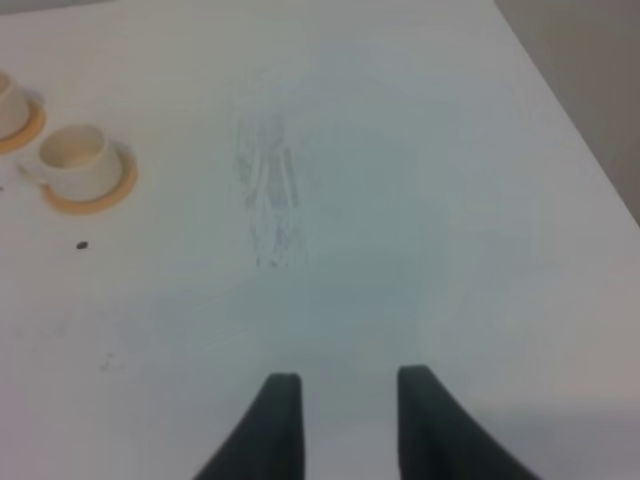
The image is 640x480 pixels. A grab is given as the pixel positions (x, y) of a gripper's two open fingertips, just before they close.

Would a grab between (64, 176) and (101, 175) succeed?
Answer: No

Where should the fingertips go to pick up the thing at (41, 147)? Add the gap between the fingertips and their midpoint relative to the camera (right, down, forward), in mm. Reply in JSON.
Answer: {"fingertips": [[31, 196], [134, 156]], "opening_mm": 82, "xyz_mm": [-183, -53, 476]}

